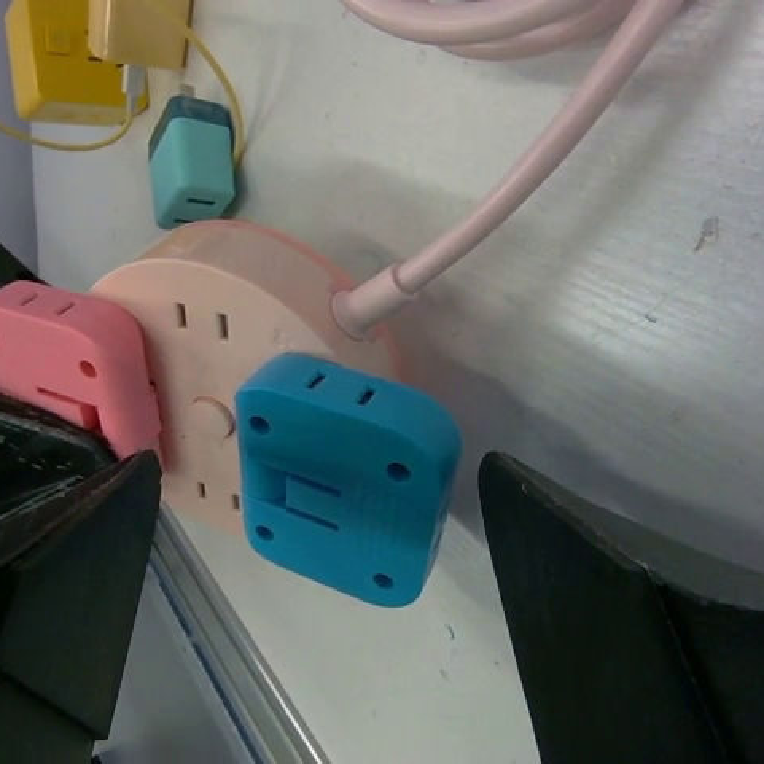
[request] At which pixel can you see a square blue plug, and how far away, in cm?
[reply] (347, 479), 14.3 cm
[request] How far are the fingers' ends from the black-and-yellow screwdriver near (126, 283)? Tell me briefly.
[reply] I can't find the black-and-yellow screwdriver in this picture.
